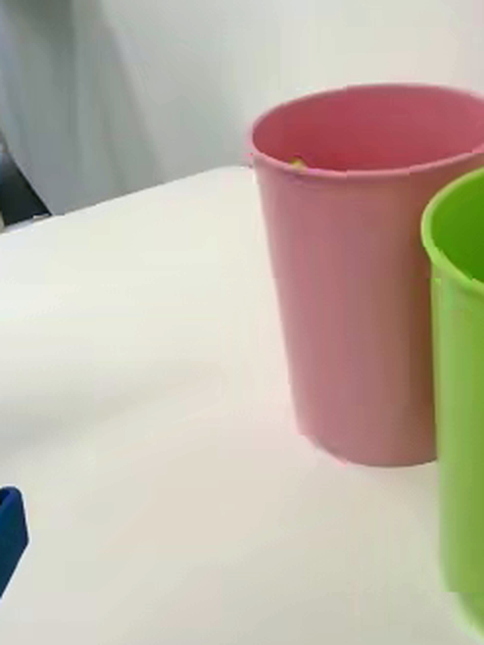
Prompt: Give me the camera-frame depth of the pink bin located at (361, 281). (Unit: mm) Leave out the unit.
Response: 451

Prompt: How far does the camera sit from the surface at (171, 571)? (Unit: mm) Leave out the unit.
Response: 487

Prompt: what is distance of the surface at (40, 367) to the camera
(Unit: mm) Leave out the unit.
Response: 698

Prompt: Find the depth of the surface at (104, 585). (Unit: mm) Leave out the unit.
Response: 486

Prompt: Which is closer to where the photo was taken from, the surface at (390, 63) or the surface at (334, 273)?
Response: surface at (334, 273)

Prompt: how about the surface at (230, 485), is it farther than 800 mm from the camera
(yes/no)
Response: no

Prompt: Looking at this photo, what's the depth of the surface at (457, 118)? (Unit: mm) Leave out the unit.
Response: 505

